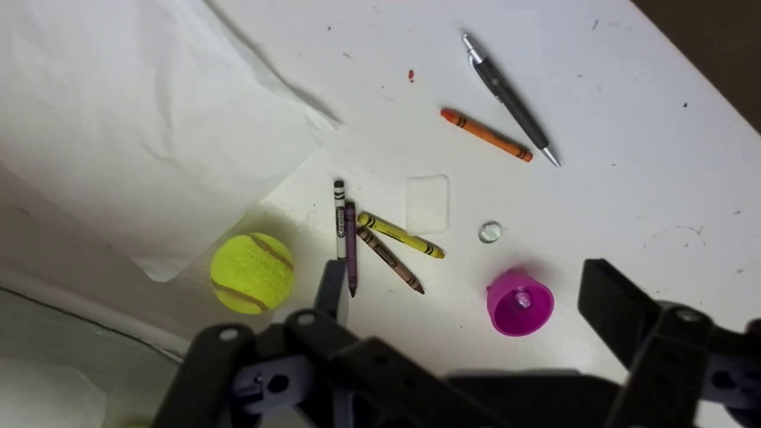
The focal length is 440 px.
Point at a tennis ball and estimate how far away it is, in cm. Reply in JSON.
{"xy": [252, 274], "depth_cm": 30.9}
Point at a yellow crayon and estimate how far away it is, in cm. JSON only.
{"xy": [402, 234], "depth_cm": 37.2}
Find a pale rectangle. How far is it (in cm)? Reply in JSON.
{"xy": [428, 204], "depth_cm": 36.9}
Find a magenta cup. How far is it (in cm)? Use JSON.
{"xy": [519, 302], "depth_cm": 40.9}
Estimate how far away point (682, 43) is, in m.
0.342
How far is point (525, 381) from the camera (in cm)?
9.4
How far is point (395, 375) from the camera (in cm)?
8.7
